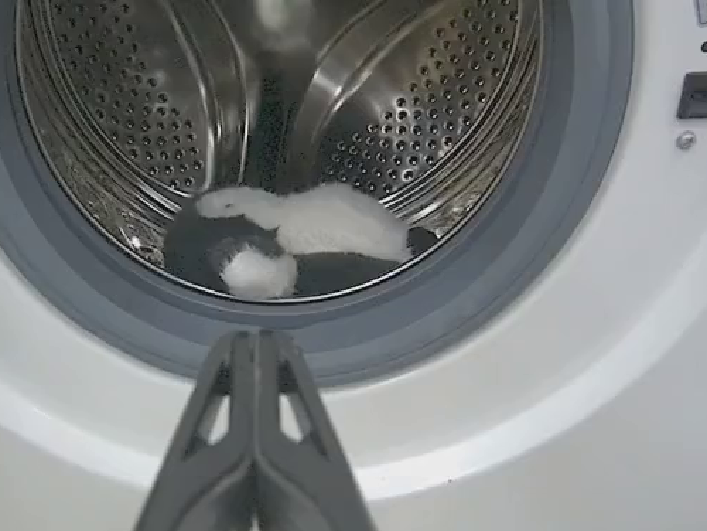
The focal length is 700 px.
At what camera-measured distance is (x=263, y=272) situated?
48.0 cm

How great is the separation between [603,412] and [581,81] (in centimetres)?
19.2

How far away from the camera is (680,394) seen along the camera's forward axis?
0.42 m

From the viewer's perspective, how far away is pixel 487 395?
0.44 meters

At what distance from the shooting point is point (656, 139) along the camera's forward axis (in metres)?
0.37

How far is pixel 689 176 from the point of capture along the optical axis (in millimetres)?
377

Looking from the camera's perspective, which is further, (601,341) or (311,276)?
(311,276)

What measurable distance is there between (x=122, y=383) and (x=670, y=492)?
14.02 inches

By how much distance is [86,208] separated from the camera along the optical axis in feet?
1.52

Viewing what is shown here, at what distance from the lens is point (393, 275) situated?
1.605 feet

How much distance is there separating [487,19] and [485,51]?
33mm

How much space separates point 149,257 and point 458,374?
0.23m

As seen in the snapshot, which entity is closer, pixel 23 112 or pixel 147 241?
pixel 23 112

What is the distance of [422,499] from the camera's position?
1.467 ft

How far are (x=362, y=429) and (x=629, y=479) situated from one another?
170 millimetres

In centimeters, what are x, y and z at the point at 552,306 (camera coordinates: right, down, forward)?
(11.1, 2.5, 41.0)

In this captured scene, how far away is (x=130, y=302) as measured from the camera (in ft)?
1.36

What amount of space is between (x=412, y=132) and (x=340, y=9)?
141mm

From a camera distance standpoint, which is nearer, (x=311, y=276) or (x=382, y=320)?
(x=382, y=320)

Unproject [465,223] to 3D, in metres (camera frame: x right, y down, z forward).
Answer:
(0.069, -0.026, 0.458)

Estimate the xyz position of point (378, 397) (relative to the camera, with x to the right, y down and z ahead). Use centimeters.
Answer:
(1.4, 8.3, 43.4)
